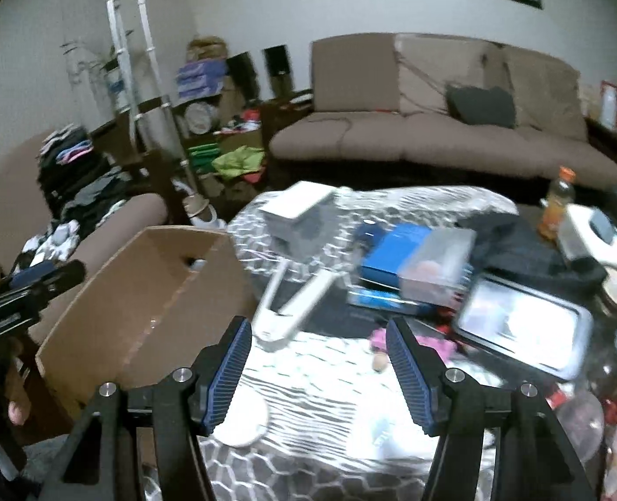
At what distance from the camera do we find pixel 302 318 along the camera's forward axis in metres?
0.365

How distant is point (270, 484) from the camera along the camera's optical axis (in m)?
0.215

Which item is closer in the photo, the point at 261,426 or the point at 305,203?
the point at 261,426

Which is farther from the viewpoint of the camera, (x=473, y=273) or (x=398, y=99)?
(x=398, y=99)

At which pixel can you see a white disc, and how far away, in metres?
[242, 418], 0.277 metres

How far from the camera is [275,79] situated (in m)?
1.652

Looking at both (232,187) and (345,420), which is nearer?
(345,420)

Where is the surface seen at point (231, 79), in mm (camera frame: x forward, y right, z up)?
(1617, -562, 1233)

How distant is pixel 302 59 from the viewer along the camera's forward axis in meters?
1.564

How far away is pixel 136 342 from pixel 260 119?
118.9cm

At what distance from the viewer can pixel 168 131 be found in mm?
1426

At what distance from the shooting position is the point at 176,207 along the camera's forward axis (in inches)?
39.36

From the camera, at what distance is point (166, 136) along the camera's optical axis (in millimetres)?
1436

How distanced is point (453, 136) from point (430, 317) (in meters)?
0.956

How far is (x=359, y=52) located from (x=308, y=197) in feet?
4.603

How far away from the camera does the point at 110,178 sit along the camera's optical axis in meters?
0.834

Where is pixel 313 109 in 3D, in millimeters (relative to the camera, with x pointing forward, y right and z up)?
(1585, 31, 911)

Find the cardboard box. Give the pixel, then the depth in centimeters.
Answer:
[144,305], 39.7 centimeters

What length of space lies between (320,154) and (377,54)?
809mm

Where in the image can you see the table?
[319, 488]
